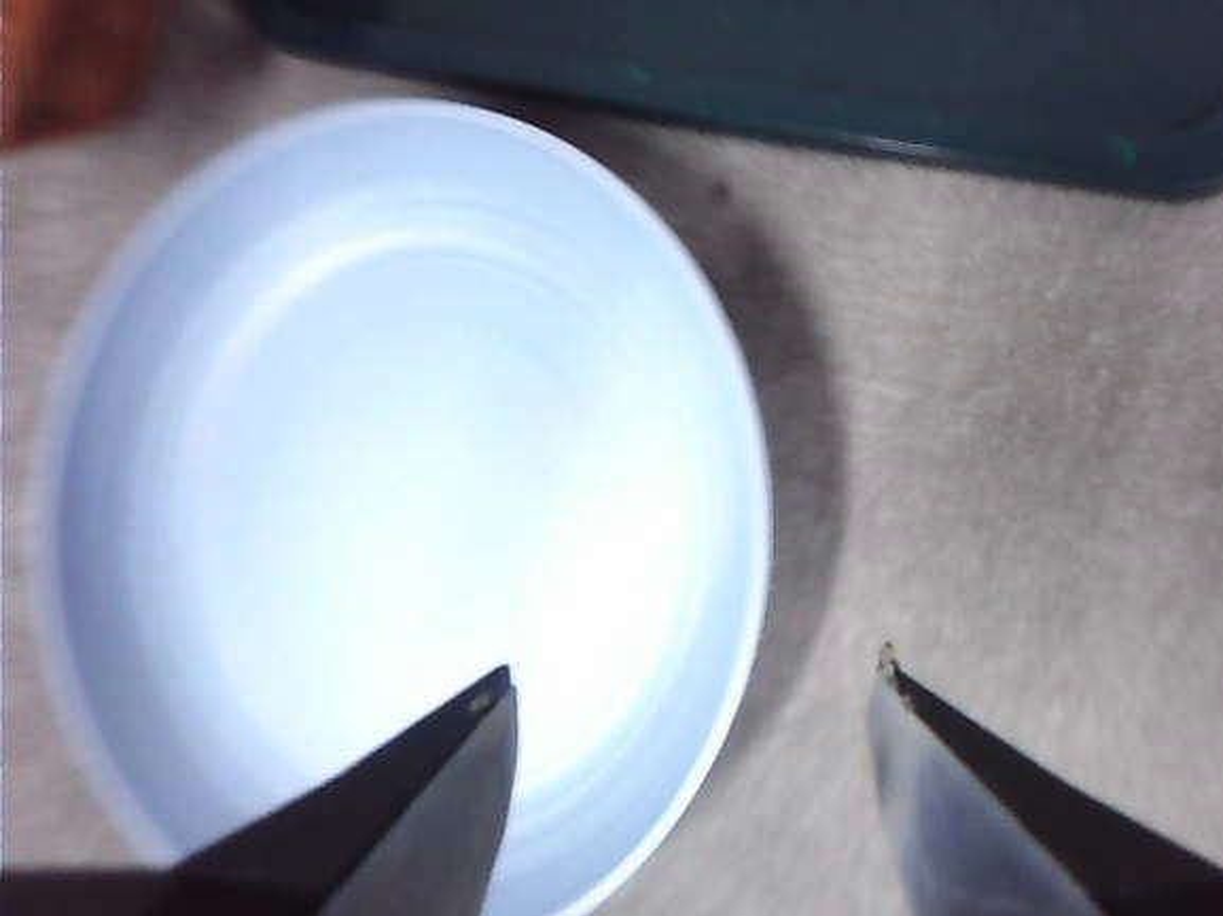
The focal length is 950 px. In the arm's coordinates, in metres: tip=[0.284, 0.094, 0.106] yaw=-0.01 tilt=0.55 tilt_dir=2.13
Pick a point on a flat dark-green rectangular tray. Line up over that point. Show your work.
Flat dark-green rectangular tray: pixel (848, 75)
Going straight down, the gripper lands at: (830, 672)
Error right in the picture ≈ 0.006 m
Error up in the picture ≈ 0.132 m
Picture right, in the arm's axes = (cos(yaw), sin(yaw)) = (cos(-0.01), sin(-0.01)) = (1.000, -0.010)
Picture up, in the arm's axes = (-sin(yaw), cos(yaw)) = (0.010, 1.000)
Move = error right · picture right + error up · picture up = 0.006 · (1.000, -0.010) + 0.132 · (0.010, 1.000) = (0.007, 0.132) m
Target = tip + move = (0.284, 0.094) + (0.007, 0.132) = (0.291, 0.226) m
Length of the move = √(0.007² + 0.132²) = 0.132 m
Lined up before the move (within 0.02 m)? 0.132 ≥ 0.02, so no
